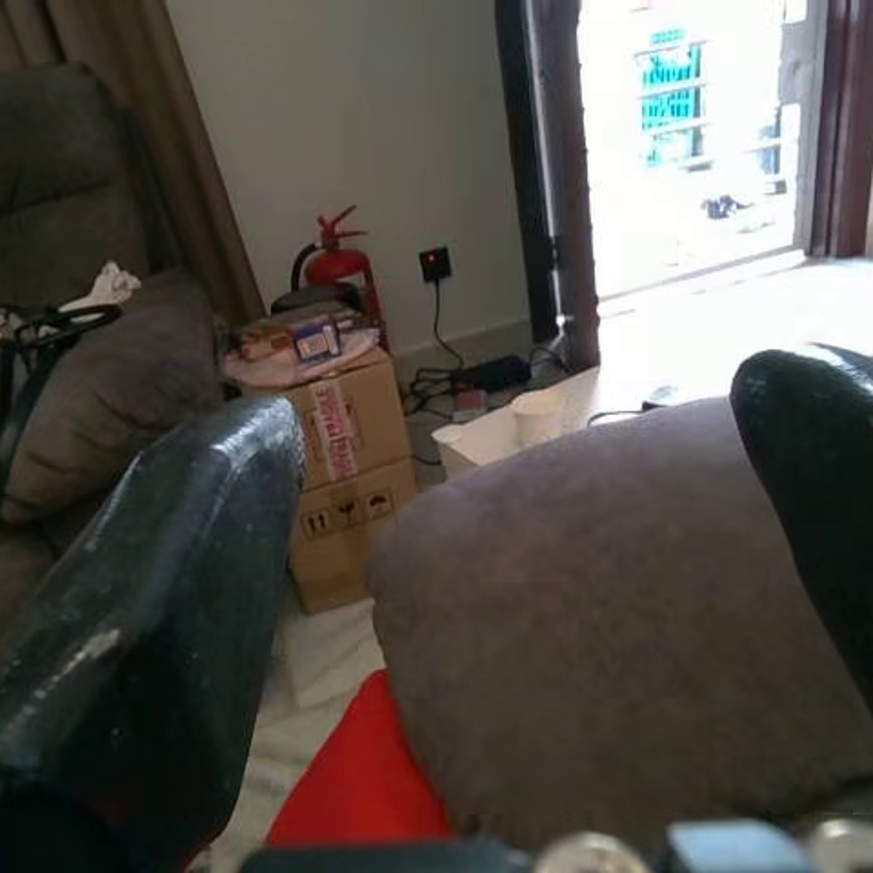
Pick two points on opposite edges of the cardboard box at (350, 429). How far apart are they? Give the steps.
Physical size ≈ 15.9 cm
Opposite edges: (338, 376), (360, 472)
Size in the image = sqrt((360 - 338)^2 + (472 - 376)^2) = 98 px
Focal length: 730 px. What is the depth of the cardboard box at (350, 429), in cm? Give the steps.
Depth = focal length * physical size / size in the image = 730 * 15.9 / 98 = 118.4 cm
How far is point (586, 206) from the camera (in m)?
1.038
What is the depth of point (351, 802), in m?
0.437
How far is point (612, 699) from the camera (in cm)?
37.5
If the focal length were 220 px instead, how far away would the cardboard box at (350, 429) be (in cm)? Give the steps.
Depth = focal length * physical size / size in the image = 220 * 15.9 / 98 = 35.7 cm
